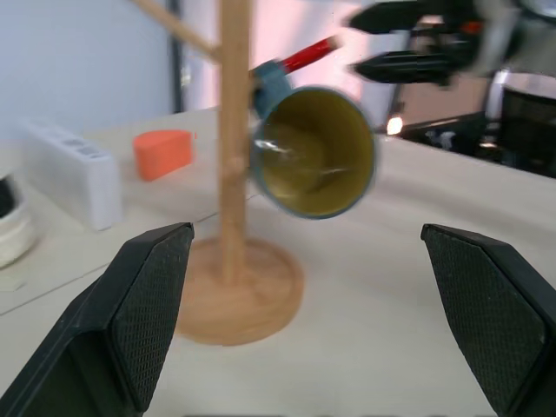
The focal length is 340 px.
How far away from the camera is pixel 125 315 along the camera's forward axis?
6.2cm

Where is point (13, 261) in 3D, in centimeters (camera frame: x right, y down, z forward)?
(-24.2, 4.7, 30.9)

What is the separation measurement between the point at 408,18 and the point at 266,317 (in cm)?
27.5

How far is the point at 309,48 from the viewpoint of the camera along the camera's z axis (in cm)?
21.6

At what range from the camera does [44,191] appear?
0.422 m

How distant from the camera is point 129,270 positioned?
0.068 metres

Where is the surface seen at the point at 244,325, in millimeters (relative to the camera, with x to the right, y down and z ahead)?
(-26, 88, 262)

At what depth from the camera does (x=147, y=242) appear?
77mm

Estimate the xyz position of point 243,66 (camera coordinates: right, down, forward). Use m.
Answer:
(-0.021, -0.086, 0.203)

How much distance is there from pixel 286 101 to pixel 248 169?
0.052 metres

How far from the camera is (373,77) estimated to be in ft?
0.978

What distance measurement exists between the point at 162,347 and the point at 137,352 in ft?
0.037

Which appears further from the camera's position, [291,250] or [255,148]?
[291,250]

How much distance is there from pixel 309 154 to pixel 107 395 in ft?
0.711

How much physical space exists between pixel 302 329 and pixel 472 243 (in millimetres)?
212

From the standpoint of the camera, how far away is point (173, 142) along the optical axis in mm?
495

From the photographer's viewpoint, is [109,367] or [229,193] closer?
[109,367]

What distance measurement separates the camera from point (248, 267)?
0.316 metres

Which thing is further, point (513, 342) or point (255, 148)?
point (255, 148)

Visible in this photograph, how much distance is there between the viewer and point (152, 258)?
0.073m

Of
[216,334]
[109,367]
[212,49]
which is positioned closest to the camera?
[109,367]

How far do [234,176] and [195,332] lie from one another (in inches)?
4.79

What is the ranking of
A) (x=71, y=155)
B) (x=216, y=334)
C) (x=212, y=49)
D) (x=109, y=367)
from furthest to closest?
(x=71, y=155) → (x=216, y=334) → (x=212, y=49) → (x=109, y=367)
